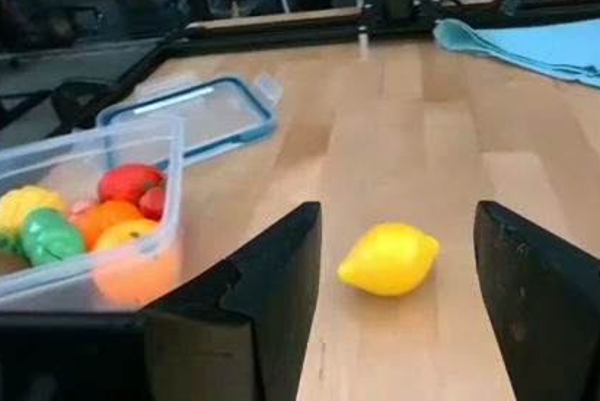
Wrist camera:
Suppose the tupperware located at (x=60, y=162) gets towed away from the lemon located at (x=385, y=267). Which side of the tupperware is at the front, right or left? Left.
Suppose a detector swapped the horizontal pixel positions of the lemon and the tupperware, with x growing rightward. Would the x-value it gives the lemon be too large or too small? Too small.
